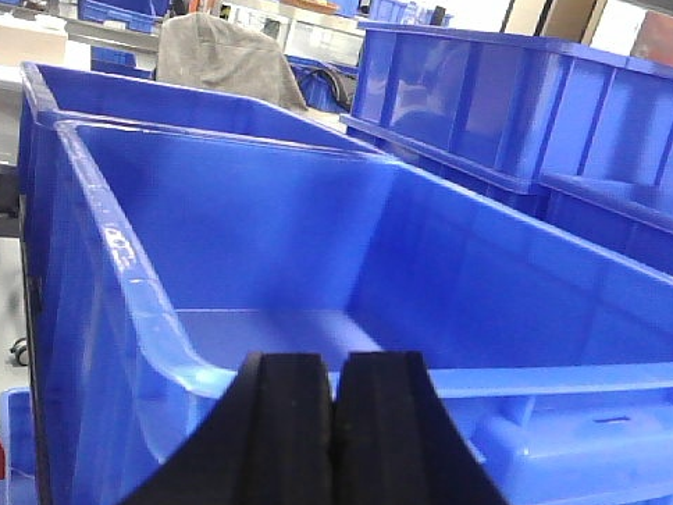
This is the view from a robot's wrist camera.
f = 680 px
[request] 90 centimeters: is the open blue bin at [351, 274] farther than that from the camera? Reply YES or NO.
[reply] NO
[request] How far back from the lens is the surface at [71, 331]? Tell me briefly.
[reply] Maybe 38.7 centimeters.
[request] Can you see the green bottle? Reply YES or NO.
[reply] NO
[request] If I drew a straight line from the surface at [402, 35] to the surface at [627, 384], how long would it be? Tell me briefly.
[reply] roughly 77.6 centimeters
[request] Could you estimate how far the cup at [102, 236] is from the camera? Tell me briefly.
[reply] The camera can't see the cup from here.
